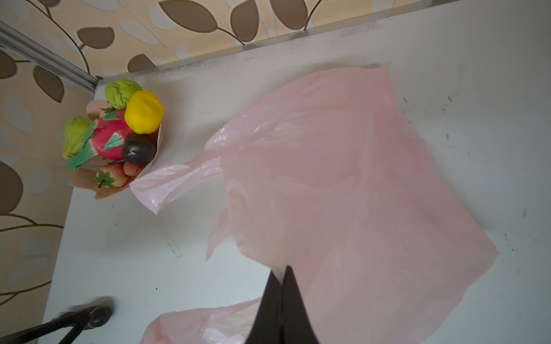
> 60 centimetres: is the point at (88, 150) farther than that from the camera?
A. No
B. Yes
A
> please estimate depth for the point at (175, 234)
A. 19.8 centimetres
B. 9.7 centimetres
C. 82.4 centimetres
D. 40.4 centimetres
D
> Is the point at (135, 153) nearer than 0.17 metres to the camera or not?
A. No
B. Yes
A
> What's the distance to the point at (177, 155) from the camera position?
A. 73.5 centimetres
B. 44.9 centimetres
B
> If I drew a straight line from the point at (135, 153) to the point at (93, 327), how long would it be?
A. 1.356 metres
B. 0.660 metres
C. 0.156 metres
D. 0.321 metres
D
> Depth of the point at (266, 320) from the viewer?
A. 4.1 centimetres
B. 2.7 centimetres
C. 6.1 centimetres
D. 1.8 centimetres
C
